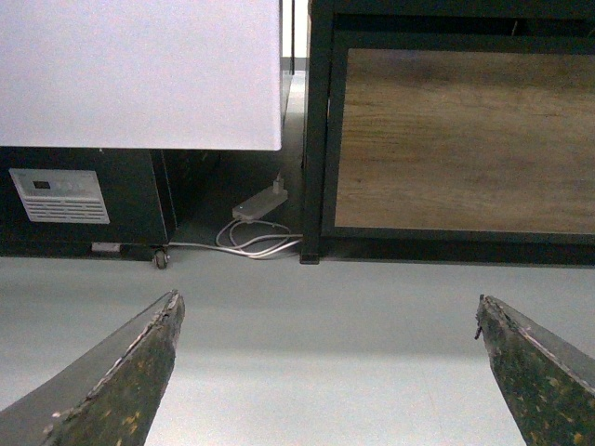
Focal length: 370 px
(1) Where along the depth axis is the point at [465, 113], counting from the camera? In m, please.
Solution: Approximately 0.795 m
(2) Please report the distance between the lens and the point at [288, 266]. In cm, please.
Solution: Approximately 98.1 cm
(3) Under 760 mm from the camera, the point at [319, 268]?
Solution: No
